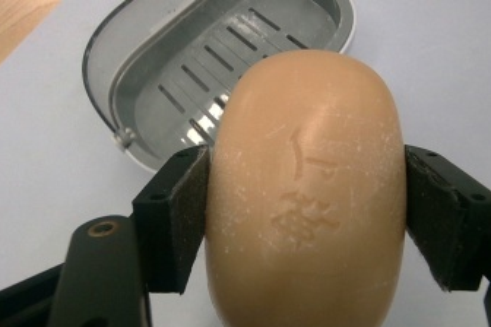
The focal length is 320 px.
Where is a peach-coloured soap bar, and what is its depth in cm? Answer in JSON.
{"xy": [306, 213], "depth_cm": 7.9}
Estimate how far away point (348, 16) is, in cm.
16.8
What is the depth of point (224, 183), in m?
0.09
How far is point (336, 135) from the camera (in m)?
0.08
